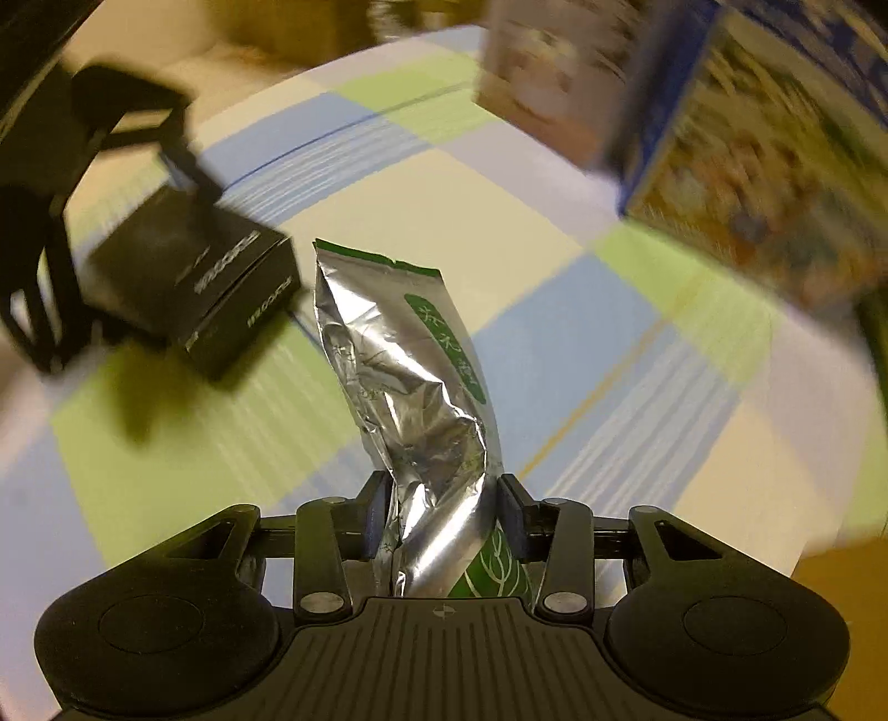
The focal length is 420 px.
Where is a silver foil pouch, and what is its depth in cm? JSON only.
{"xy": [395, 344], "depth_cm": 13.7}
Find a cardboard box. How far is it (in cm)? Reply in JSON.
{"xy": [195, 274], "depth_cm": 17.0}
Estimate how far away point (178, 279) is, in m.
0.168
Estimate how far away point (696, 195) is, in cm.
21.7
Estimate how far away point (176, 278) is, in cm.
16.8
